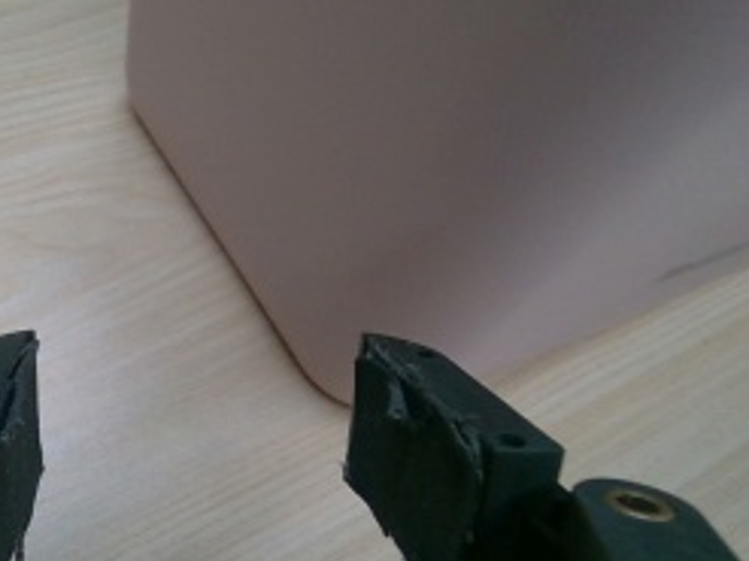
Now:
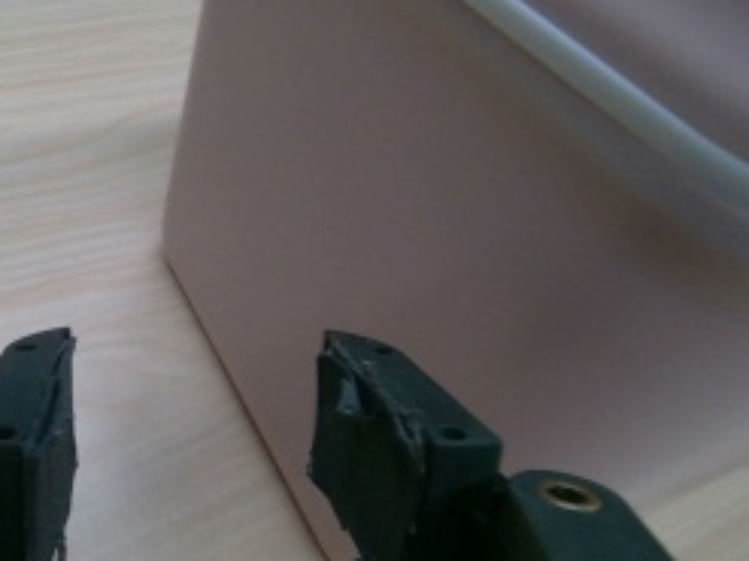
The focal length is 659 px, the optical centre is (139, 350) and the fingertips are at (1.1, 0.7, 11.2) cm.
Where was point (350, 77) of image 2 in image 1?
out of view
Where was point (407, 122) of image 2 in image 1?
out of view
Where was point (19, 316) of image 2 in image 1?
out of view
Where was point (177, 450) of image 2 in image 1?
[151, 287]
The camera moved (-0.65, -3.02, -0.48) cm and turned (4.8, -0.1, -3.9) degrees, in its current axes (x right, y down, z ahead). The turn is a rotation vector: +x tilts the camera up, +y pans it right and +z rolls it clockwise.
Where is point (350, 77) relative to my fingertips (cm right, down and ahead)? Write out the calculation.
Match in image 1: out of view, so can't triangulate
Estimated depth ~ 11.3 cm
Right of the camera = (x - centre x) * depth / focal length = (350 - 139) * 11.3 / 659 = 3.6 cm
Down from the camera = (y - centre y) * depth / focal length = (77 - 350) * 11.3 / 659 = -4.7 cm
From the fingertips = (right, down, depth) - fingertips = (3.6, -4.7, 11.3) - (1.1, 0.7, 11.2) = (2.5, -5.4, 0.1) cm
Between the fingers? no
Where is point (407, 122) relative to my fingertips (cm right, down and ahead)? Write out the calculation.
Match in image 1: out of view, so can't triangulate
Estimated depth ~ 10.0 cm
Right of the camera = (x - centre x) * depth / focal length = (407 - 139) * 10.0 / 659 = 4.1 cm
Down from the camera = (y - centre y) * depth / focal length = (122 - 350) * 10.0 / 659 = -3.5 cm
From the fingertips = (right, down, depth) - fingertips = (4.1, -3.5, 10.0) - (1.1, 0.7, 11.2) = (3.0, -4.2, -1.2) cm
Between the fingers? no
